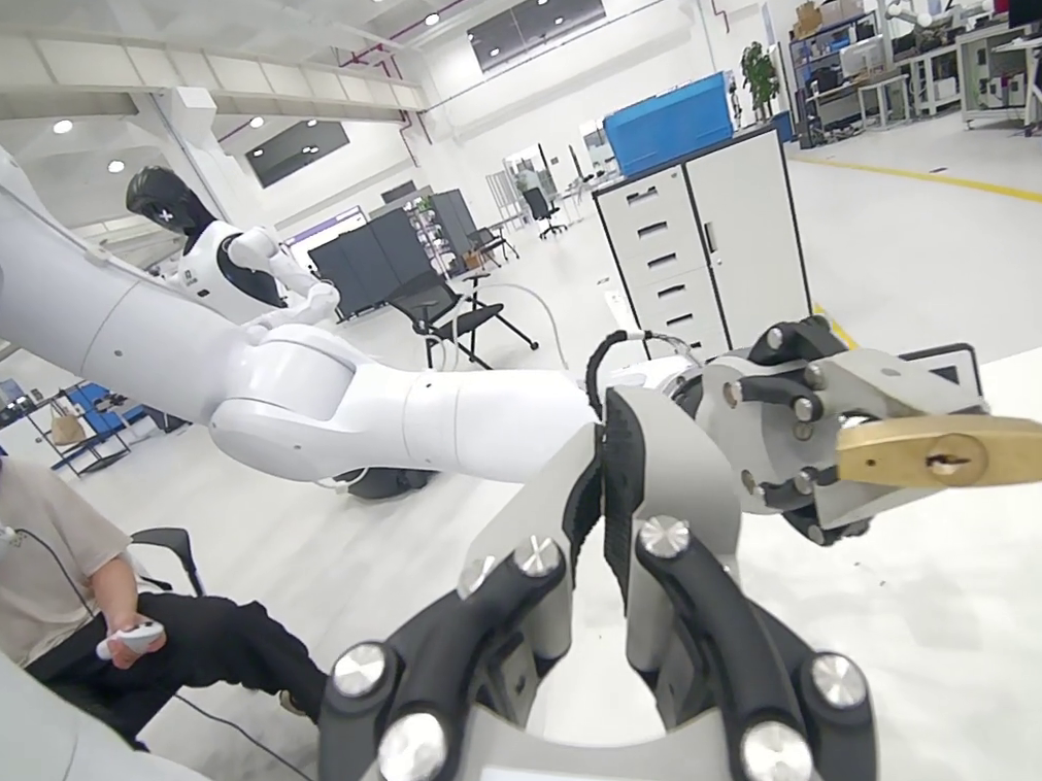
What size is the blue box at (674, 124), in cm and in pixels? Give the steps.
Actual size ≈ 39.8 cm
Edges: (614, 149), (726, 104)
Size in the image = √((726 − 614)² + (149 − 104)²) = 121 px
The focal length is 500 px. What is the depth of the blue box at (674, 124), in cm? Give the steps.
Depth = focal length × actual size / size in the image = 500 × 39.8 / 121 = 164.5 cm
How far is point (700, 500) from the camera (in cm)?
9.7
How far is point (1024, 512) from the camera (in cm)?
34.0
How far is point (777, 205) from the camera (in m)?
1.925
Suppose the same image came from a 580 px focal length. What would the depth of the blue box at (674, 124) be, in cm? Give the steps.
Depth = focal length × actual size / size in the image = 580 × 39.8 / 121 = 190.8 cm
